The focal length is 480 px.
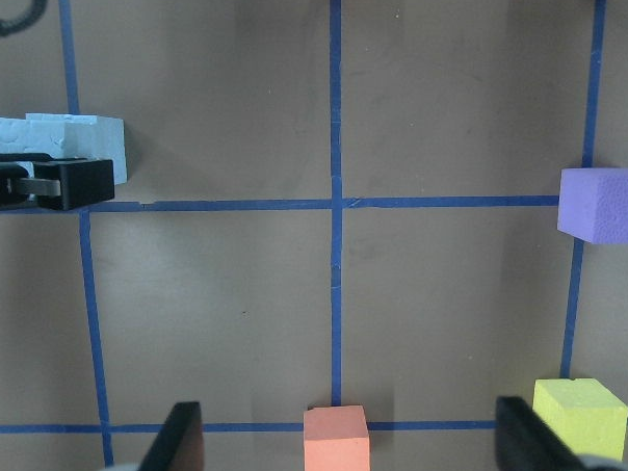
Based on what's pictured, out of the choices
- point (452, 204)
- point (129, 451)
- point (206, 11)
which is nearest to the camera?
point (206, 11)

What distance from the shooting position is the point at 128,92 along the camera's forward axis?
444 millimetres

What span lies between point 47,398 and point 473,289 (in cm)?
45.5

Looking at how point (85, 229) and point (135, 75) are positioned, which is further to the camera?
point (85, 229)

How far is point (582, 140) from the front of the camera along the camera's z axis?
0.46m

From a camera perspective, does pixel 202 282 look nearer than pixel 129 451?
Yes

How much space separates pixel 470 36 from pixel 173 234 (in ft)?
1.09

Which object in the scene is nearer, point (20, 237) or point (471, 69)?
point (471, 69)

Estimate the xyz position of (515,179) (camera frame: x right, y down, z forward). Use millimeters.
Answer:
(191, -53, 462)

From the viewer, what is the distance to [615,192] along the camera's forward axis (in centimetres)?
40.3

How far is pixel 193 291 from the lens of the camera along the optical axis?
1.581 feet

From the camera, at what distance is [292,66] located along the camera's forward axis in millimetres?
440

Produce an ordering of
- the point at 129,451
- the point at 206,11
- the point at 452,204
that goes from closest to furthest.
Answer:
the point at 206,11, the point at 452,204, the point at 129,451

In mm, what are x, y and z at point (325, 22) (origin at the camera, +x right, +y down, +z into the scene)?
(11, -191, 433)

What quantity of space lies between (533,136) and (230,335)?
1.154ft

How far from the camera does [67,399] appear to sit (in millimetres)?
505

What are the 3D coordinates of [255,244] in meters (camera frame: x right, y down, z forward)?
(-0.058, 0.009, 0.473)

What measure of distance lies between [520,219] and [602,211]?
7.7 cm

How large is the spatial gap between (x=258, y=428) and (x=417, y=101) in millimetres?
369

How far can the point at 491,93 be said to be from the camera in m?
0.45

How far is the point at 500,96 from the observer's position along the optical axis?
447mm

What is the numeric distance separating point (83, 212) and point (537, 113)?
1.441 feet

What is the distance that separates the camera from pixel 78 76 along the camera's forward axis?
441mm
